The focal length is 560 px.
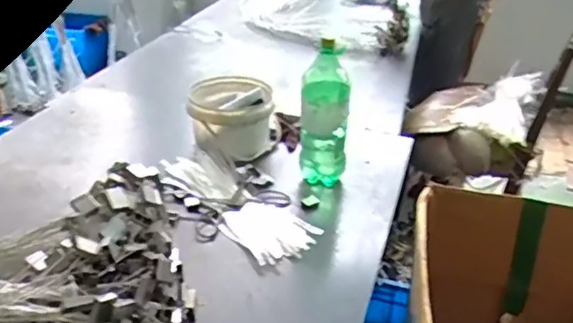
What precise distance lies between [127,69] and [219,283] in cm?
210.9

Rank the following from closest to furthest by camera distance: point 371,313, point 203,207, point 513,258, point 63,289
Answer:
1. point 63,289
2. point 203,207
3. point 513,258
4. point 371,313

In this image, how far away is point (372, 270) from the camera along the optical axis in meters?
1.04

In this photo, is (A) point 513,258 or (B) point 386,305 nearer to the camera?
(A) point 513,258

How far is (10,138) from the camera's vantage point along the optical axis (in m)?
1.40

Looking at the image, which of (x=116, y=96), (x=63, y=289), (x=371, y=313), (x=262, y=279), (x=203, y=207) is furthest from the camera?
(x=116, y=96)

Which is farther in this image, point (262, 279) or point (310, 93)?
point (310, 93)

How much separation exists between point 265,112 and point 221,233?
15.52 inches

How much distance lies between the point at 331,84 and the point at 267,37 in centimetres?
155.7

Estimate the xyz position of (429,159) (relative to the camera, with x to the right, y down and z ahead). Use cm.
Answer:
(48.3, -0.6, 190.3)

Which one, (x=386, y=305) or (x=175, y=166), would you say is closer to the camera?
(x=175, y=166)

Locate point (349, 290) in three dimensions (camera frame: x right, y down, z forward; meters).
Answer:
(0.111, 0.224, 0.981)

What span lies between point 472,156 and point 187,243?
117.9 cm

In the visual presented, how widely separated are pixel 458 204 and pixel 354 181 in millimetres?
228

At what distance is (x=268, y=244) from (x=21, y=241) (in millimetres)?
420

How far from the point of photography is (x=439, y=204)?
1218 mm

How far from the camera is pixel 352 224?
1231 mm

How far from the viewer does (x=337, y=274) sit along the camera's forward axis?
1021 mm

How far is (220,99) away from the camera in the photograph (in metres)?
1.52

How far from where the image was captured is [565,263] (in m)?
1.26

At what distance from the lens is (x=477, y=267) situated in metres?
1.33

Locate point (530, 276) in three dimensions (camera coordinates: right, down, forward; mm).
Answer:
(565, 267, 1302)

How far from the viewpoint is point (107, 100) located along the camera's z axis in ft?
6.00
